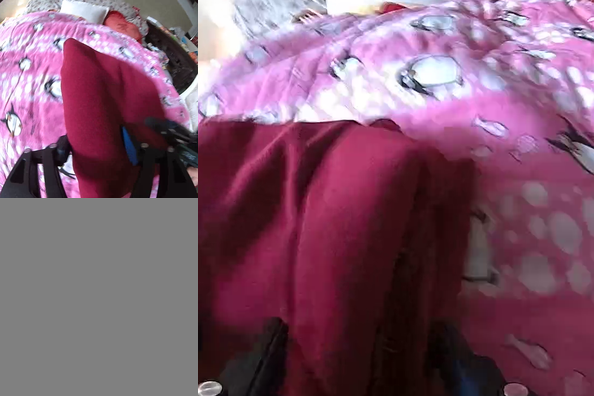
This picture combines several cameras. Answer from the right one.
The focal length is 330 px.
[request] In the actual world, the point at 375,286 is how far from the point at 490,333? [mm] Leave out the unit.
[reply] 65
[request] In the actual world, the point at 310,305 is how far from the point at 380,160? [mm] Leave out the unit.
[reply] 72
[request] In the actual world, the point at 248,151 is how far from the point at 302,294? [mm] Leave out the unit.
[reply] 124
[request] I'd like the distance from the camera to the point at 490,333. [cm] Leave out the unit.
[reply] 14
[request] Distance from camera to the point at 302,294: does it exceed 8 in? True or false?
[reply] false
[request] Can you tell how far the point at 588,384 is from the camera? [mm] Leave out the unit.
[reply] 115
